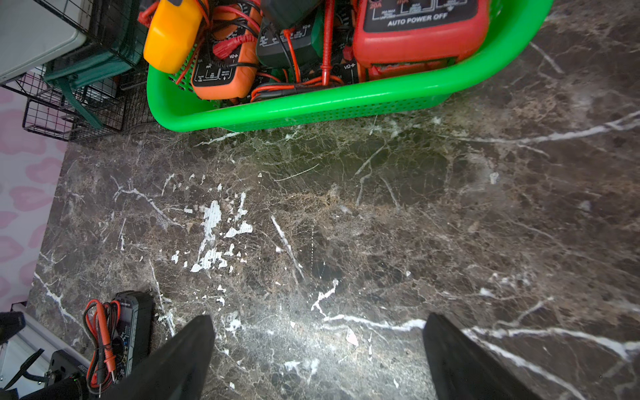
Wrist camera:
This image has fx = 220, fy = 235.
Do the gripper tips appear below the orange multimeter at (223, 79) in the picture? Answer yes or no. Yes
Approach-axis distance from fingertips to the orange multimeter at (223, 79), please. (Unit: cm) Roughly 20.7 centimeters
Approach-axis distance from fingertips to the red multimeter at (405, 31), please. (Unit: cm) Roughly 12.0 centimeters
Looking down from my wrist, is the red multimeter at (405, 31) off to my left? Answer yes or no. No
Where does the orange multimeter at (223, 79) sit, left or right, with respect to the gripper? Left
